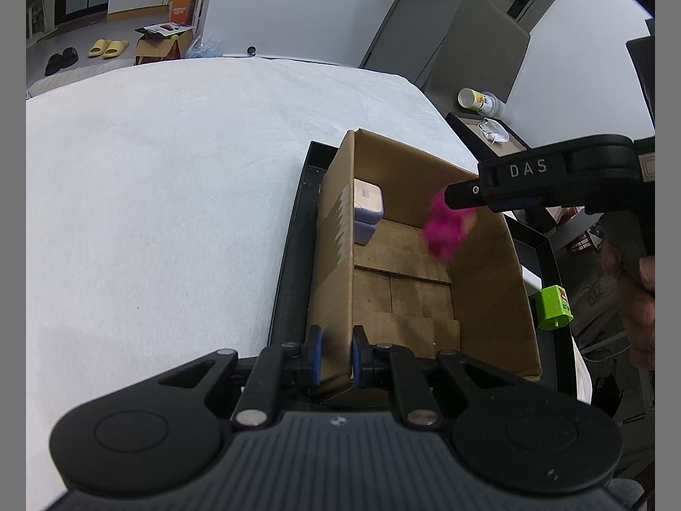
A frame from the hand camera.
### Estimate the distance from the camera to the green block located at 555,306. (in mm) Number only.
316

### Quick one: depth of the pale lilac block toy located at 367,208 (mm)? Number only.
245

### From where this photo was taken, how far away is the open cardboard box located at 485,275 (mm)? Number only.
244

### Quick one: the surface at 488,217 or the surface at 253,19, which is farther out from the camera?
surface at 253,19

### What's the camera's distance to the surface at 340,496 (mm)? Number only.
38

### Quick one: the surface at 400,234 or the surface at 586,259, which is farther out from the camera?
surface at 586,259

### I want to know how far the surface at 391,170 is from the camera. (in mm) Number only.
256

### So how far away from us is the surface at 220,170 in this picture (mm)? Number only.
280

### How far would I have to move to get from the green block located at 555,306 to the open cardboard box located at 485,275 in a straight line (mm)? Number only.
182

